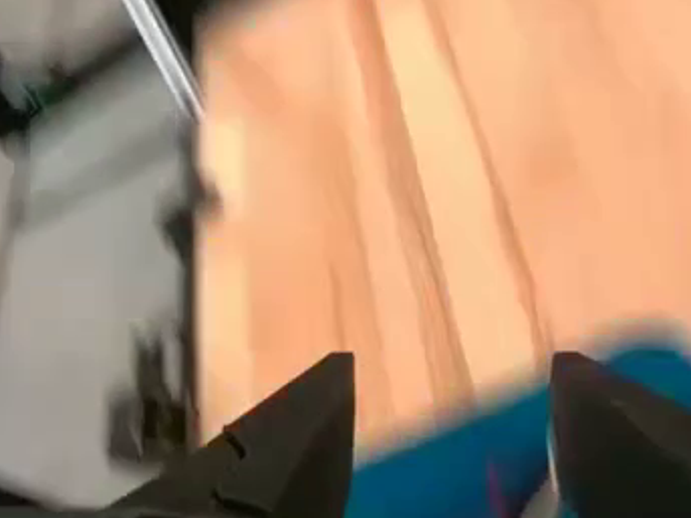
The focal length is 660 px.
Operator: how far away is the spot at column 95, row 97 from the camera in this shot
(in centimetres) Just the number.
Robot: 71.2
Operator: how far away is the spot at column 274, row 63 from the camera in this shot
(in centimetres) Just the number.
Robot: 57.5
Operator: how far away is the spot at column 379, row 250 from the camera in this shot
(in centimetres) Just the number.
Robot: 41.4
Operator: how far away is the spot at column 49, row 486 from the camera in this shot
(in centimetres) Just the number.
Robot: 171.8
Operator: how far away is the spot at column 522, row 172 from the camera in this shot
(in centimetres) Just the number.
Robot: 38.4
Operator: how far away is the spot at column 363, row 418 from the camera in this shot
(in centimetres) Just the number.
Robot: 36.4
